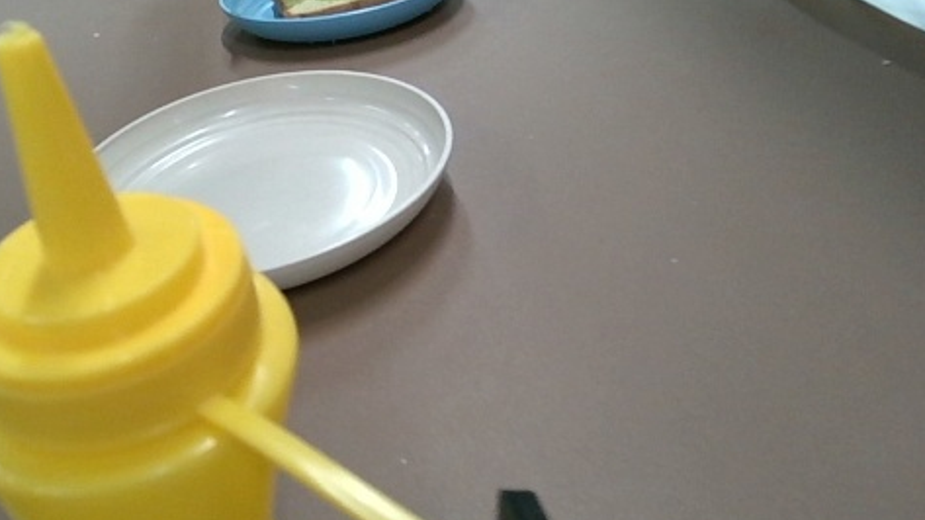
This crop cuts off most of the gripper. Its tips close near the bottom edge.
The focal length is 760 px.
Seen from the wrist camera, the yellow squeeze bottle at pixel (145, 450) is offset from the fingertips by 1.6 cm left.
